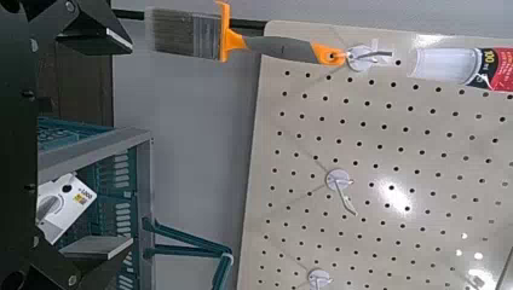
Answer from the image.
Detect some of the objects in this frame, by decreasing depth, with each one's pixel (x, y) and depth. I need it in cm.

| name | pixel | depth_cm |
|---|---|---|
| white pegboard hook | [338, 180] | 39.1 |
| beige pegboard | [381, 178] | 38.3 |
| white pegboard hook | [361, 58] | 34.0 |
| white sealant tube | [491, 69] | 23.3 |

